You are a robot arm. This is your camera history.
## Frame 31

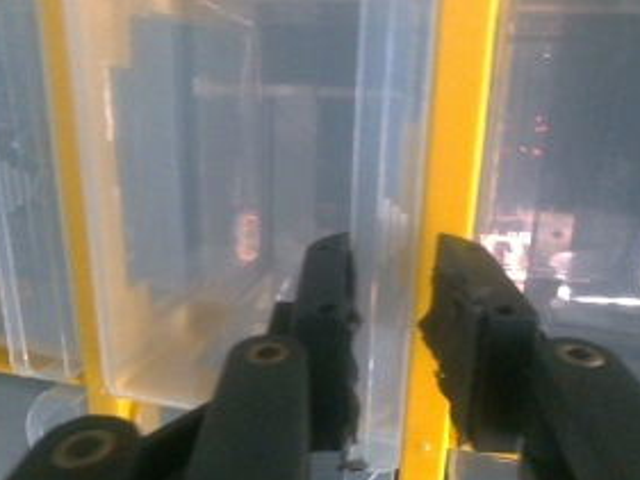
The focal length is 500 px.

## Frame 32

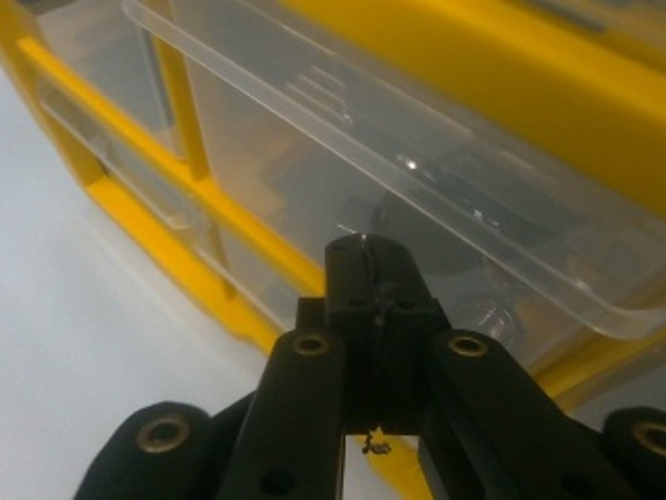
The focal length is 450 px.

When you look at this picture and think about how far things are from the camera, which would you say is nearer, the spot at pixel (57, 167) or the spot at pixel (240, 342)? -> The spot at pixel (240, 342)
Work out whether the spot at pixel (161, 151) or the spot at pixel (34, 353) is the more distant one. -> The spot at pixel (34, 353)
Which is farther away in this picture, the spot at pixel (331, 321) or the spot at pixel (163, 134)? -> The spot at pixel (163, 134)
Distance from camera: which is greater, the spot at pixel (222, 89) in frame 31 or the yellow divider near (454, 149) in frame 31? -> The spot at pixel (222, 89) in frame 31
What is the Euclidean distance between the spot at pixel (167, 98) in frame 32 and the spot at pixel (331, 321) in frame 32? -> 3.9 in
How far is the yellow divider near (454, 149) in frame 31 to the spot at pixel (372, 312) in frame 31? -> 1.6 in
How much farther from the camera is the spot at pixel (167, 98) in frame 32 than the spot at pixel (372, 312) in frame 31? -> 1.8 in
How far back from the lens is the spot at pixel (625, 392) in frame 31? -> 2.4 in
